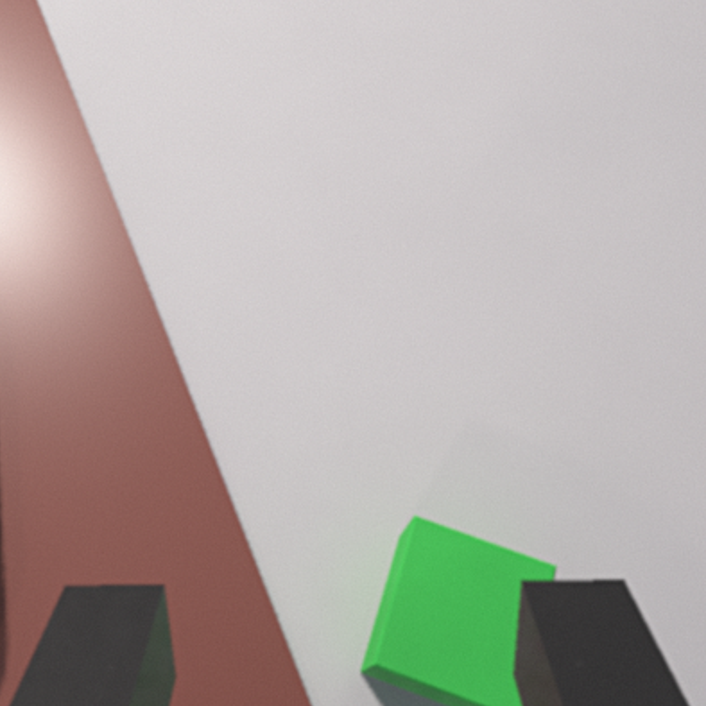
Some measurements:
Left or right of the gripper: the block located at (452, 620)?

Right

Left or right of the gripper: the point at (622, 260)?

Right

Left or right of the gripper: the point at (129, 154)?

Left

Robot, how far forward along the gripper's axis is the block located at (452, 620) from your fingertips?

Around 7.0 centimeters

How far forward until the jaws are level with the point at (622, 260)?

Around 18.7 centimeters

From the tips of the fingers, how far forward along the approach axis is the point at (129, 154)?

Around 20.7 centimeters

